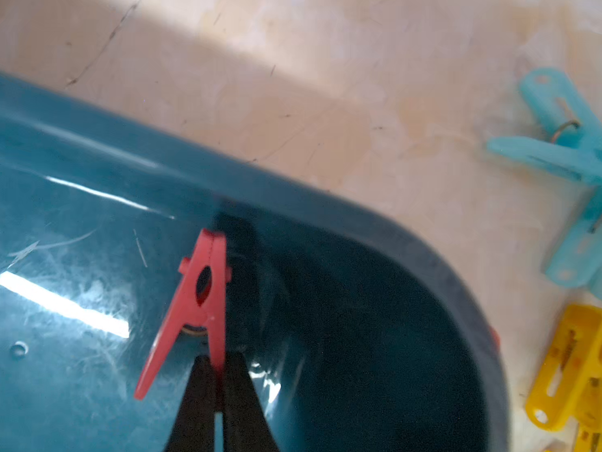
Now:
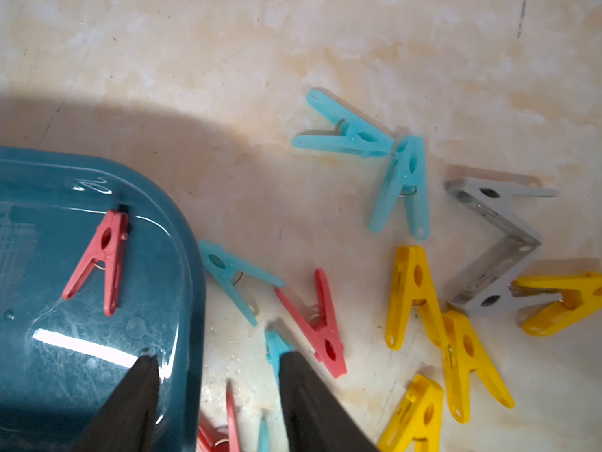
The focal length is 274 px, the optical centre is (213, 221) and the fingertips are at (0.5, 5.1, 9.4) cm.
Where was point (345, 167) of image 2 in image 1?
[538, 190]
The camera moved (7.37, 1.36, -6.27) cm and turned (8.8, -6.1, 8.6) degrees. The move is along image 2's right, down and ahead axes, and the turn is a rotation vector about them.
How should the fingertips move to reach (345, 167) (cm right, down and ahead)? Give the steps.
Same point in image 1: (538, 190)
Lens distortion: small
Without the rotation = (538, 190) rotated by (-8.8, 6.1, -8.6) degrees = (603, 174)
Disparity in x = 603 - 345 = 258 px
Pixels from centre = 603 - 213 = 390 px
Depth = (focal length * move right - pixels from centre * move ahead) / disparity = (274 * 7.37 - 390 * (-6.27)) / 258 = (2019.38 - (-2445.3)) / 258 = 4464.68 / 258 = 17.3 cm
Right of the camera ~ 8.4 cm
Down from the camera ~ -3.2 cm
Offset = (right, down, depth) - fingertips = (8.4, -3.2, 17.3) - (0.5, 5.1, 9.4) = (7.9, -8.3, 7.9) cm
Between the fingers? no
